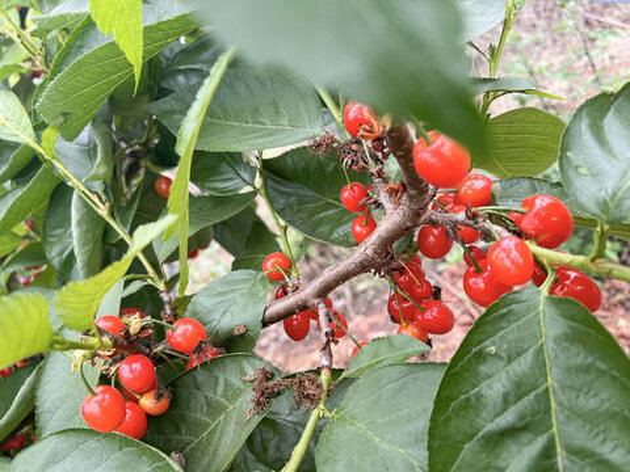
In camera coordinates, the red cherry at (x=441, y=160) has a depth of 281 mm.
Comparing the dark green leaf at (x=250, y=110) and the light green leaf at (x=188, y=156), the more distant object is the dark green leaf.
The camera sees the point at (x=568, y=172) at a depth of 305 mm.
